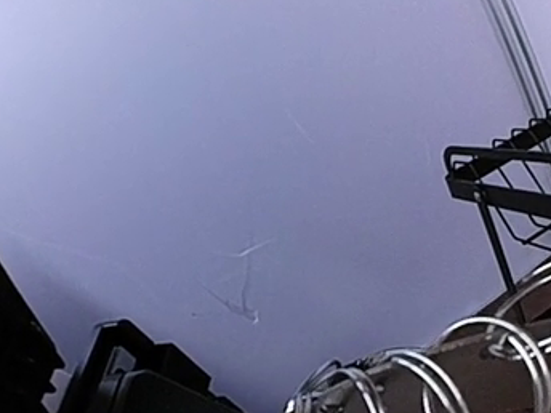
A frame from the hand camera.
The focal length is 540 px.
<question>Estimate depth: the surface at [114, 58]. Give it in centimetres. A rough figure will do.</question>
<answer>59 centimetres</answer>
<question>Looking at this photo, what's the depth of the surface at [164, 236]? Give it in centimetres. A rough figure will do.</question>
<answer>63 centimetres</answer>
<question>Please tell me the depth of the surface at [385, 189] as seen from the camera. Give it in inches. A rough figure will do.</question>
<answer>27 inches</answer>
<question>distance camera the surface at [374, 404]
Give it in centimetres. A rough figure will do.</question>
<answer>9 centimetres</answer>
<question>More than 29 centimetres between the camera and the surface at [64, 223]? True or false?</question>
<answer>true</answer>
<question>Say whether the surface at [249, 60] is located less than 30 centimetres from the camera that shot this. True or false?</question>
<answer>false</answer>
